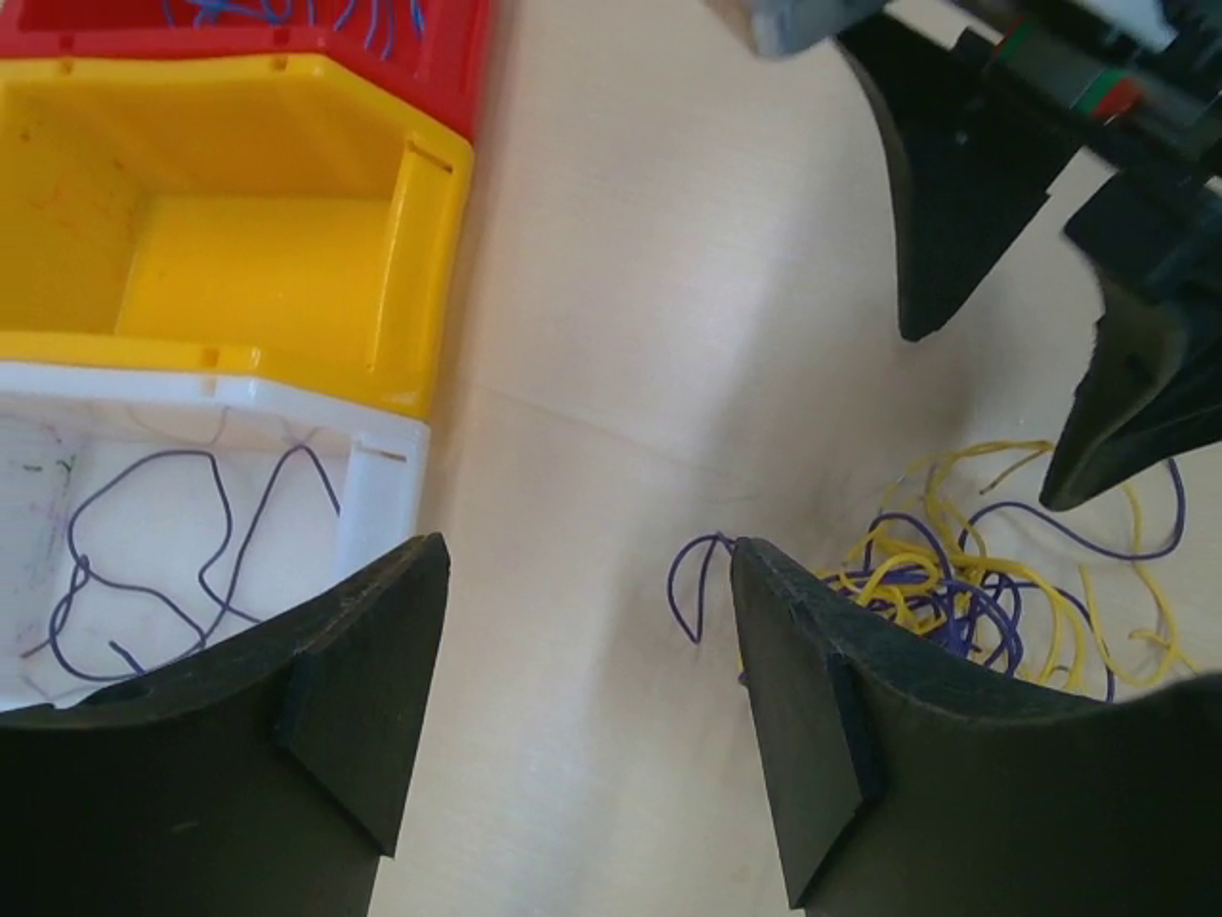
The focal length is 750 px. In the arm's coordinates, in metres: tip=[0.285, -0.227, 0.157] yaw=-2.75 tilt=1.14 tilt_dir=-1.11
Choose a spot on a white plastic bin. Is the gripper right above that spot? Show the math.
White plastic bin: pixel (73, 425)
Spot straight below the gripper: (656, 601)
Gap right in the picture ~ -0.234 m
Gap up in the picture ~ 0.072 m
Picture right, in the arm's axes = (cos(yaw), sin(yaw)) = (cos(-2.75), sin(-2.75)) = (-0.924, -0.382)
Picture up, in the arm's axes = (-sin(yaw), cos(yaw)) = (0.382, -0.924)
Move = gap right * picture right + gap up * picture up = -0.234 * (-0.924, -0.382) + 0.072 * (0.382, -0.924) = (0.244, 0.023) m
New position = tip + move = (0.285, -0.227) + (0.244, 0.023) = (0.529, -0.204) m
Length of the move = sqrt(0.244**2 + 0.023**2) = 0.245 m
Lined up (within 0.02 m)? 0.245 >= 0.02, so no
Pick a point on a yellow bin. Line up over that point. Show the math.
Yellow bin: pixel (235, 214)
Spot straight below the gripper: (656, 601)
Gap right in the picture ~ -0.194 m
Gap up in the picture ~ 0.181 m
Picture right, in the arm's axes = (cos(yaw), sin(yaw)) = (cos(-2.75), sin(-2.75)) = (-0.924, -0.382)
Picture up, in the arm's axes = (-sin(yaw), cos(yaw)) = (0.382, -0.924)
Move = gap right * picture right + gap up * picture up = -0.194 * (-0.924, -0.382) + 0.181 * (0.382, -0.924) = (0.248, -0.093) m
New position = tip + move = (0.285, -0.227) + (0.248, -0.093) = (0.533, -0.320) m
Length of the move = sqrt(0.248**2 + (-0.093)**2) = 0.265 m
Lined up before the move (within 0.02 m)? 0.265 >= 0.02, so no
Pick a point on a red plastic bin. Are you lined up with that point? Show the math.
Red plastic bin: pixel (430, 67)
Spot straight below the gripper: (656, 601)
Gap right in the picture ~ -0.083 m
Gap up in the picture ~ 0.211 m
Picture right, in the arm's axes = (cos(yaw), sin(yaw)) = (cos(-2.75), sin(-2.75)) = (-0.924, -0.382)
Picture up, in the arm's axes = (-sin(yaw), cos(yaw)) = (0.382, -0.924)
Move = gap right * picture right + gap up * picture up = -0.083 * (-0.924, -0.382) + 0.211 * (0.382, -0.924) = (0.157, -0.163) m
New position = tip + move = (0.285, -0.227) + (0.157, -0.163) = (0.442, -0.390) m
Length of the move = sqrt(0.157**2 + (-0.163)**2) = 0.226 m
Lined up (within 0.02 m)? 0.226 >= 0.02, so no
